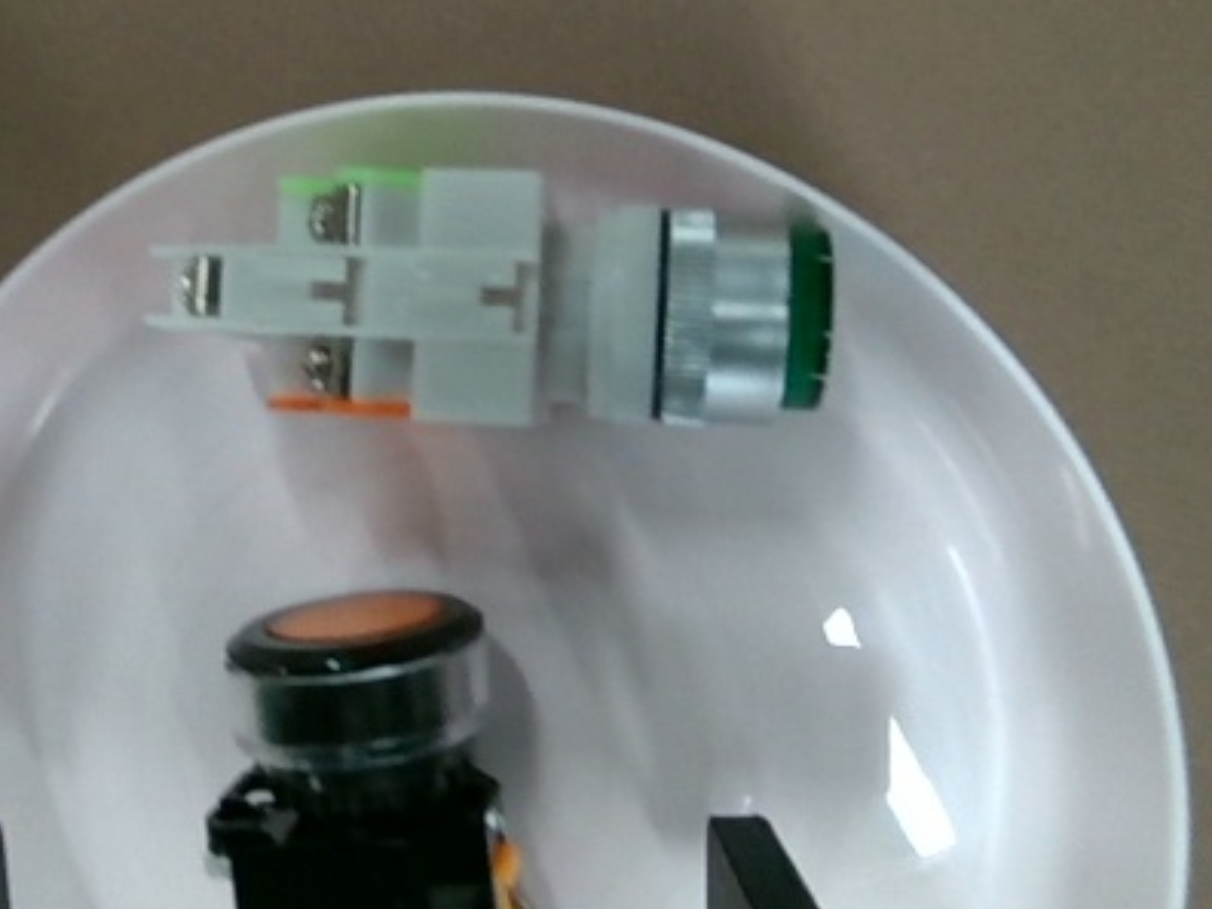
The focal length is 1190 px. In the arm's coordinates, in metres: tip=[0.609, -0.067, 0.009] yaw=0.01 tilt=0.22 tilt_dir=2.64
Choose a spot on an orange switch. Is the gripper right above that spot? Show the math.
Orange switch: pixel (359, 834)
Spot straight below the gripper: (358, 840)
Gap right in the picture: about 0.004 m
Gap up in the picture: about 0.006 m
Picture right, in the arm's axes = (cos(yaw), sin(yaw)) = (cos(0.01), sin(0.01)) = (1.000, 0.010)
Picture up, in the arm's axes = (-sin(yaw), cos(yaw)) = (-0.010, 1.000)
Move = gap right * picture right + gap up * picture up = 0.004 * (1.000, 0.010) + 0.006 * (-0.010, 1.000) = (0.004, 0.006) m
Goal = tip + move = (0.609, -0.067) + (0.004, 0.006) = (0.613, -0.061) m
Length of the move = sqrt(0.004^2 + 0.006^2) = 0.007 m
Lined up (within 0.02 m)? 0.007 < 0.02, so yes
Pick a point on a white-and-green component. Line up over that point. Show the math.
White-and-green component: pixel (491, 298)
Spot straight below the gripper: (358, 840)
Gap right in the picture: about 0.023 m
Gap up in the picture: about 0.073 m
Picture right, in the arm's axes = (cos(yaw), sin(yaw)) = (cos(0.01), sin(0.01)) = (1.000, 0.010)
Picture up, in the arm's axes = (-sin(yaw), cos(yaw)) = (-0.010, 1.000)
Move = gap right * picture right + gap up * picture up = 0.023 * (1.000, 0.010) + 0.073 * (-0.010, 1.000) = (0.022, 0.073) m
Goal = tip + move = (0.609, -0.067) + (0.022, 0.073) = (0.631, 0.006) m
Length of the move = sqrt(0.022^2 + 0.073^2) = 0.076 m
Lined up before the move (within 0.02 m)? 0.076 >= 0.02, so no
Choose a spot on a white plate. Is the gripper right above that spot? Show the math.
White plate: pixel (919, 680)
Spot straight below the gripper: (358, 840)
Gap right in the picture: about 0.076 m
Gap up in the picture: about 0.021 m
Picture right, in the arm's axes = (cos(yaw), sin(yaw)) = (cos(0.01), sin(0.01)) = (1.000, 0.010)
Picture up, in the arm's axes = (-sin(yaw), cos(yaw)) = (-0.010, 1.000)
Move = gap right * picture right + gap up * picture up = 0.076 * (1.000, 0.010) + 0.021 * (-0.010, 1.000) = (0.076, 0.022) m
Goal = tip + move = (0.609, -0.067) + (0.076, 0.022) = (0.685, -0.045) m
Length of the move = sqrt(0.076^2 + 0.022^2) = 0.079 m
Lined up (within 0.02 m)? 0.079 >= 0.02, so no
